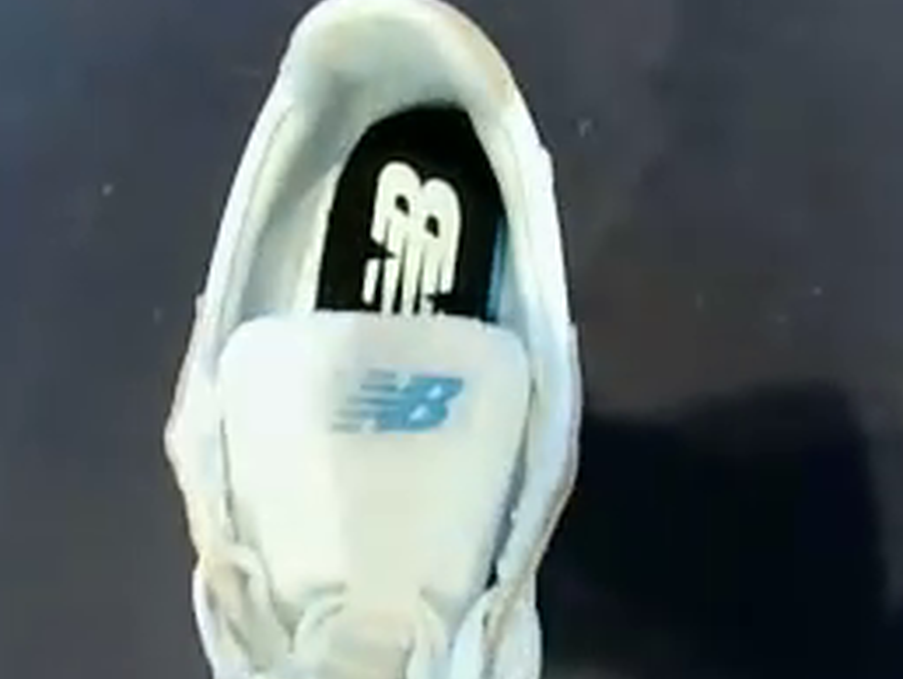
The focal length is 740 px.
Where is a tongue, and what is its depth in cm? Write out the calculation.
Location: (372, 432)
Edges: (359, 628), (380, 318)
Size in the image = √((380 - 359)² + (628 - 318)²) = 311 px
True size ≈ 7.4 cm
Depth = focal length · true size / size in the image = 740 · 7.4 / 311 = 17.6 cm
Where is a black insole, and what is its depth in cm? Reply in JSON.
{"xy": [411, 250], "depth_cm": 21.0}
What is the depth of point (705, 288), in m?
0.245
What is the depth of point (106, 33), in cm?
28.2
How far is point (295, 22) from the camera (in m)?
0.268
